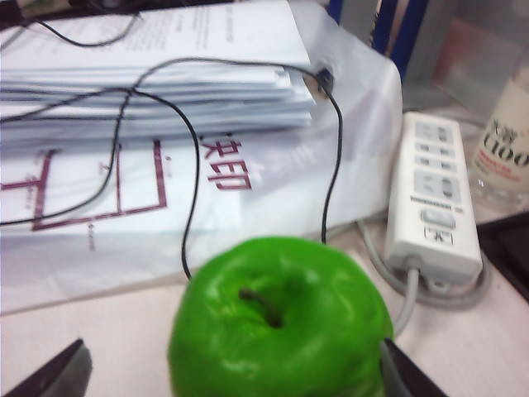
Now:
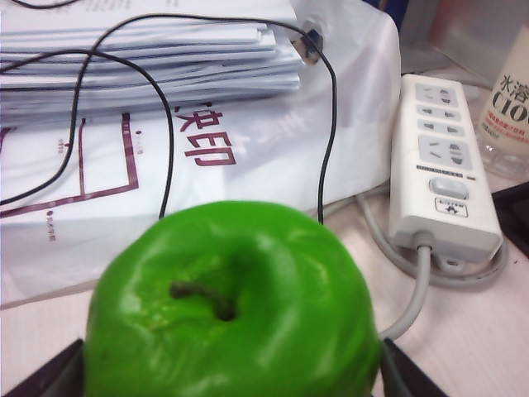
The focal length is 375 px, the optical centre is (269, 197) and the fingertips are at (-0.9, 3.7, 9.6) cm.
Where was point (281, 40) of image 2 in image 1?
[295, 80]
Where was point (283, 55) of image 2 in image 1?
[296, 95]
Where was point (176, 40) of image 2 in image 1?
[204, 80]
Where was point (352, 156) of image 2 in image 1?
[354, 187]
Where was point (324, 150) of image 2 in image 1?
[329, 180]
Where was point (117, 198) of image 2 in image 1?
[149, 215]
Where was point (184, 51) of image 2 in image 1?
[211, 90]
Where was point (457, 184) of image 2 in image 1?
[445, 216]
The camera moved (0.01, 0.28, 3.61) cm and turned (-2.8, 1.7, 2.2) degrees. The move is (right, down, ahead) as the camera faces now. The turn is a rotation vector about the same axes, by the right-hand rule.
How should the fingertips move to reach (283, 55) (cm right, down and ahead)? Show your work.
Same point in image 1: (296, 95)
Lens distortion: small
Corrected for the turn = (296, 95) rotated by (2.8, -1.7, -2.2) degrees = (281, 74)
Disparity in y = 74 - 55 = 19 px
Pixels from centre = 74 - 197 = -123 px
Depth = (focal length * move down - pixels from centre * move ahead) / disparity = (375 * 0.28 - (-123) * 3.61) / 19 = (105 - (-444.03)) / 19 = 549.03 / 19 = 28.9 cm
Right of the camera = (x - centre x) * depth / focal length = (283 - 269) * 28.9 / 375 = 1.1 cm
Down from the camera = (y - centre y) * depth / focal length = (55 - 197) * 28.9 / 375 = -10.9 cm
From the fingertips = (right, down, depth) - fingertips = (1.1, -10.9, 28.9) - (-0.9, 3.7, 9.6) = (2.0, -14.6, 19.3) cm
Would closing now pinch that exact spot? no
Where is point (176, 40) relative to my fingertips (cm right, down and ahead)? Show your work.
Same point in image 1: (204, 80)
Lens distortion: small
Corrected for the turn = (204, 80) rotated by (2.8, -1.7, -2.2) degrees = (186, 62)
Disparity in y = 62 - 40 = 22 px
Pixels from centre = 62 - 197 = -135 px
Depth = (focal length * move down - pixels from centre * move ahead) / disparity = (375 * 0.28 - (-135) * 3.61) / 22 = (105 - (-487.35)) / 22 = 592.35 / 22 = 26.9 cm
Right of the camera = (x - centre x) * depth / focal length = (176 - 269) * 26.9 / 375 = -6.7 cm
Down from the camera = (y - centre y) * depth / focal length = (40 - 197) * 26.9 / 375 = -11.3 cm
From the fingertips = (right, down, depth) - fingertips = (-6.7, -11.3, 26.9) - (-0.9, 3.7, 9.6) = (-5.8, -15.0, 17.3) cm
Would closing now pinch that exact spot? no
